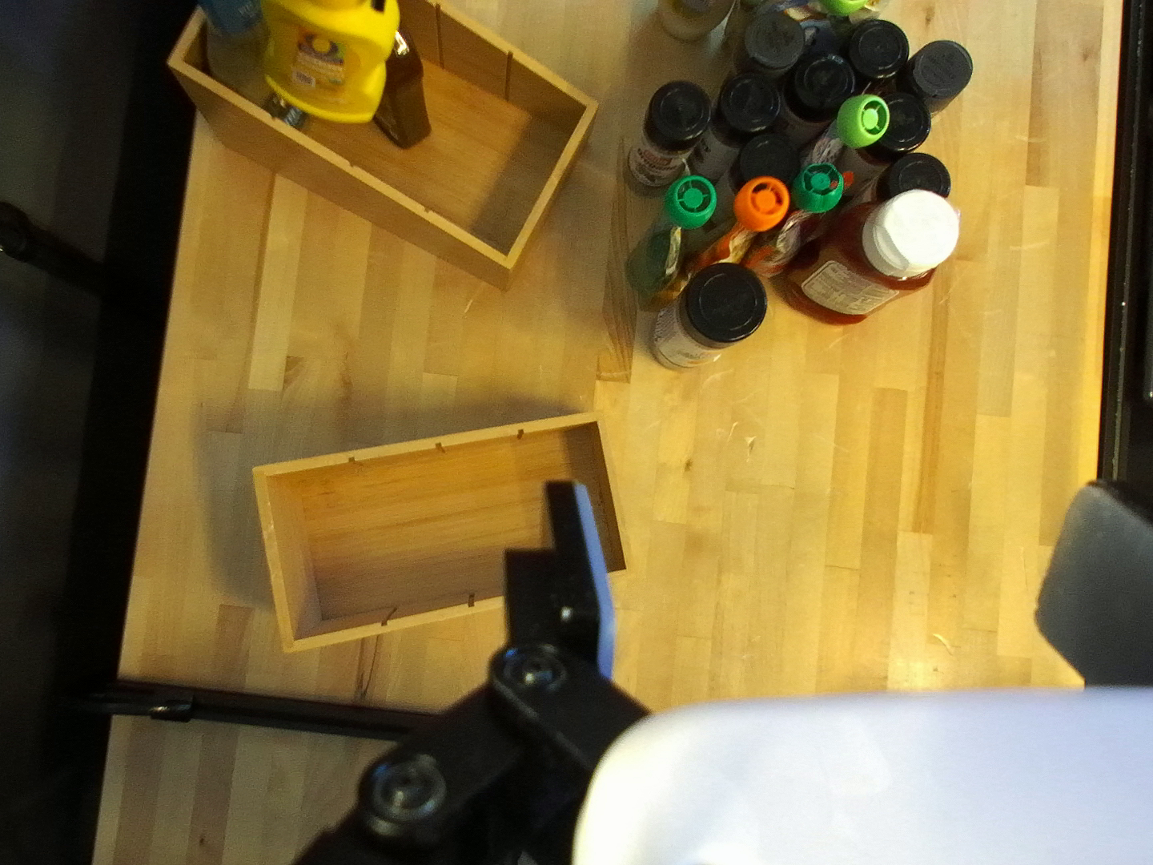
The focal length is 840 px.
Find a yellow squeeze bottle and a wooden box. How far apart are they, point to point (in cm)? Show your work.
Yellow squeeze bottle: pixel (325, 73), depth ≈ 50.6 cm
Wooden box: pixel (394, 521), depth ≈ 67.0 cm
Offset across the image ≈ 28.4 cm
Depth offset = 67.0 − 50.6 = 16.4 cm
Distance = √(offset across the image² + depth offset²) = √(28.4² + 16.4²) = 32.8 cm
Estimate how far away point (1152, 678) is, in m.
0.126
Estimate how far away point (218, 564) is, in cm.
67.8
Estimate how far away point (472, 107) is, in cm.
69.3
